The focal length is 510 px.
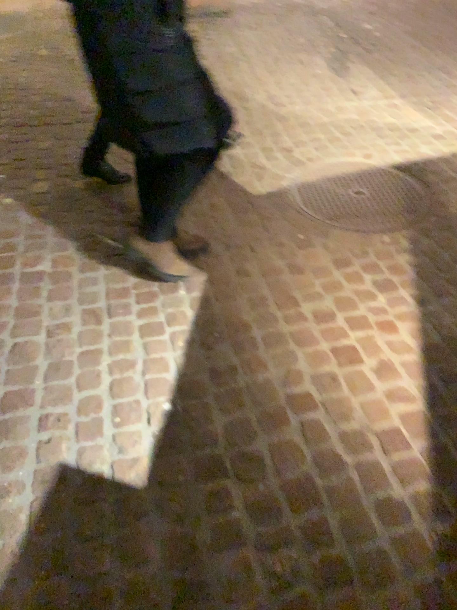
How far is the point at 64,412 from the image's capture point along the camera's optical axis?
5.27 ft

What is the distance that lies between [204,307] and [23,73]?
9.22 ft

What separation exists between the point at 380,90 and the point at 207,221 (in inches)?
86.6

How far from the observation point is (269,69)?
3.99 m

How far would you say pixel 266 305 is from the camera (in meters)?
2.00

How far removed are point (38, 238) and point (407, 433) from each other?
5.72ft

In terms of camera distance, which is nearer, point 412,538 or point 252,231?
point 412,538

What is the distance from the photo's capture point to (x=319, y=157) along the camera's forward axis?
9.84 feet

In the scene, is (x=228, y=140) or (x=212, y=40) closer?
(x=228, y=140)

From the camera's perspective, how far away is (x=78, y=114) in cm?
329

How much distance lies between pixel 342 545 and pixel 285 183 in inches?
75.2

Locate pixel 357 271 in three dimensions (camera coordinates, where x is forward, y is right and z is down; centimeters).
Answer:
(217, 55, -12)

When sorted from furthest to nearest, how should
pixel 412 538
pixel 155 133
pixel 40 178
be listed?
1. pixel 40 178
2. pixel 155 133
3. pixel 412 538

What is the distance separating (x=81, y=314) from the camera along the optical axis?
194cm

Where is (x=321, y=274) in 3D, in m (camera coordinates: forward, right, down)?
(2.15, 0.40, -0.10)

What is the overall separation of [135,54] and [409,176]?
77.2 inches

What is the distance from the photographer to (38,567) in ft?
4.18

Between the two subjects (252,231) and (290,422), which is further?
(252,231)

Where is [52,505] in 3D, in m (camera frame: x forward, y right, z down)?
(1.38, -0.47, 0.56)

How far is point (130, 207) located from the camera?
2488 millimetres

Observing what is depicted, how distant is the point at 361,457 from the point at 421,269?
1019 millimetres

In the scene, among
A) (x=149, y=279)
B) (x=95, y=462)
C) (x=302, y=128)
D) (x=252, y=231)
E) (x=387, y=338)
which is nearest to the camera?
(x=95, y=462)

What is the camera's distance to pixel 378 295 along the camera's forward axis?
2.06 metres
